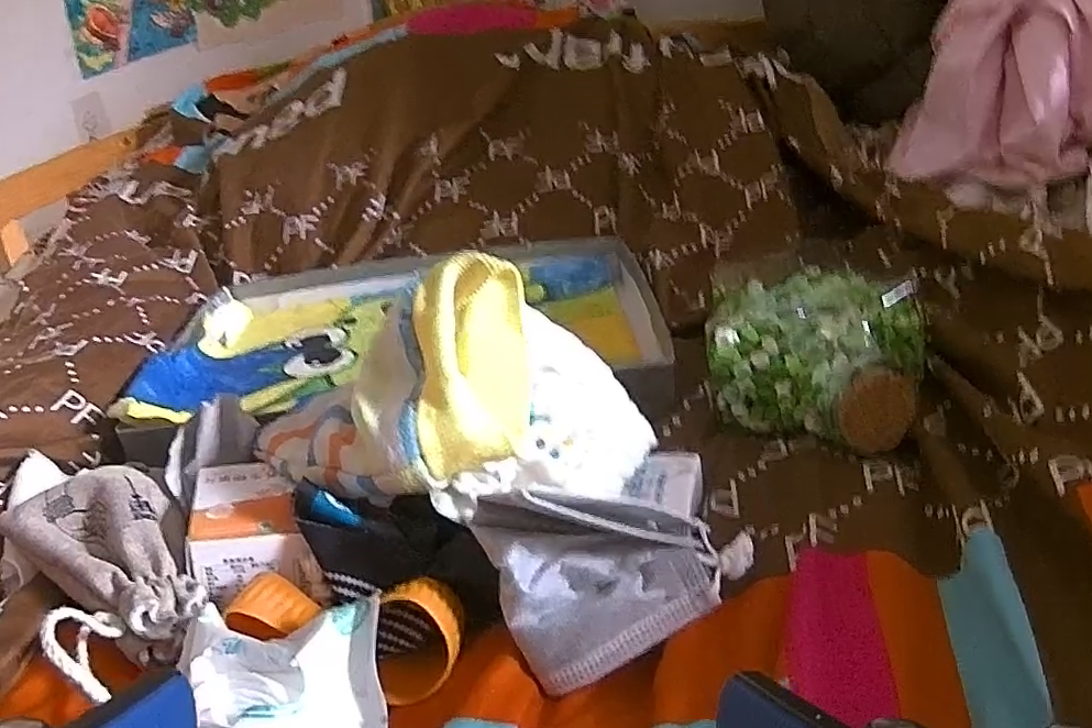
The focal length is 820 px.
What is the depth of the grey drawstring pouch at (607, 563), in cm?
33.9
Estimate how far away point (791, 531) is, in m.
0.350
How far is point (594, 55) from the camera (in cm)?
80.9
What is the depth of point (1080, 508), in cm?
24.0
